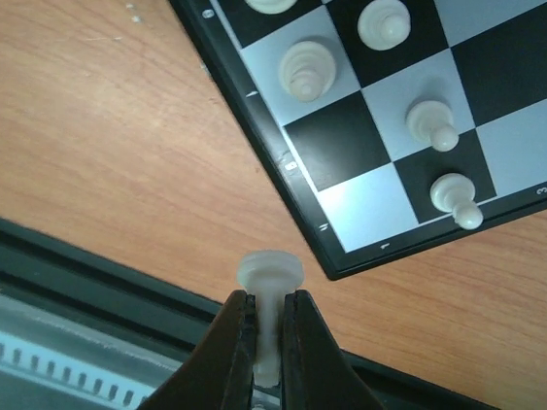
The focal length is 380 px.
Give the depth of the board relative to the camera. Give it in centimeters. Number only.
12
